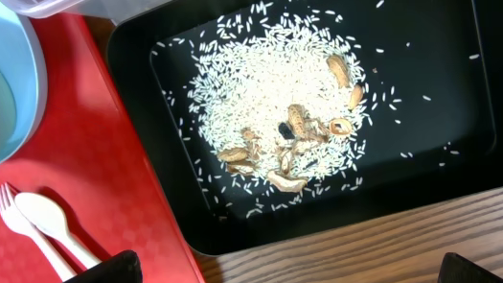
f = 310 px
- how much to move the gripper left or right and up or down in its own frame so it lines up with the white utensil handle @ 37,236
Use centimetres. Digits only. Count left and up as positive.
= (24.8, -12.9)
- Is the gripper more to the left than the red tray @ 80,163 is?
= nope
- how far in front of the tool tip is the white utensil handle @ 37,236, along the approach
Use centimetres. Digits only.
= 16.7
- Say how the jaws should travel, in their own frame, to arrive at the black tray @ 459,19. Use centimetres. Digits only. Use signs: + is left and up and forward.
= (-12.2, 6.6, 17.1)
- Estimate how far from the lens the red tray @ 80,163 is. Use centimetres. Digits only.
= 28.4
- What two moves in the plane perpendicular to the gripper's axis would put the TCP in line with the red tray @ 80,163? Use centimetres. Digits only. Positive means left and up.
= (19.4, -5.6)
